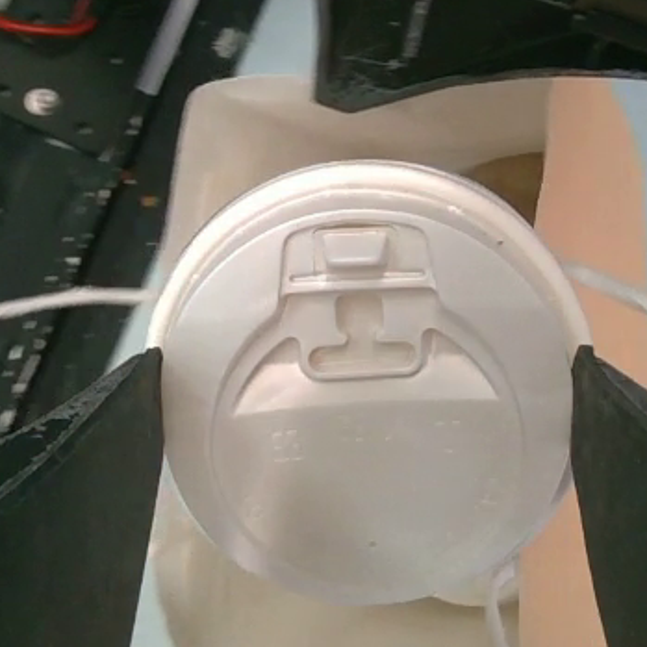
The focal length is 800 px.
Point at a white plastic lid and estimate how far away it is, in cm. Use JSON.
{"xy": [367, 330], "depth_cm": 14.3}
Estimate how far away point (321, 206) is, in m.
0.137
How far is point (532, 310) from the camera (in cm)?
14.0
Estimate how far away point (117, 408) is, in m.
0.114
